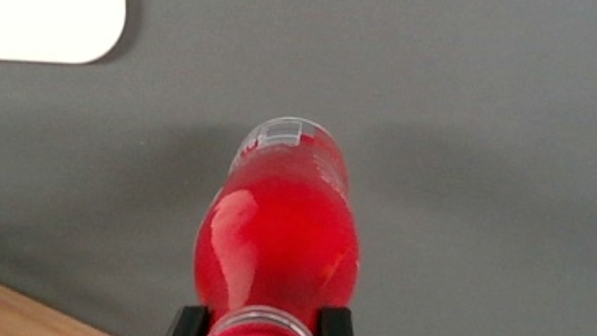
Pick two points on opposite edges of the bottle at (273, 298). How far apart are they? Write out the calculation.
True size ≈ 4.0 cm
Opposite edges: (200, 296), (348, 301)
Size in the image = √((348 − 200)² + (301 − 296)²) = 148 px
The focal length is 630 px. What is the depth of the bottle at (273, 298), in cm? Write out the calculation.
Distance from the camera = focal length × true size / size in the image = 630 × 4.0 / 148 = 17.0 cm
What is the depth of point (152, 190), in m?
0.428
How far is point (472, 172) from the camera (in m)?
0.424
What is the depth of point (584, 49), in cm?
40.2
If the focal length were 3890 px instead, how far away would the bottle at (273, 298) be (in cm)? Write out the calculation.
Distance from the camera = focal length × true size / size in the image = 3890 × 4.0 / 148 = 105.1 cm
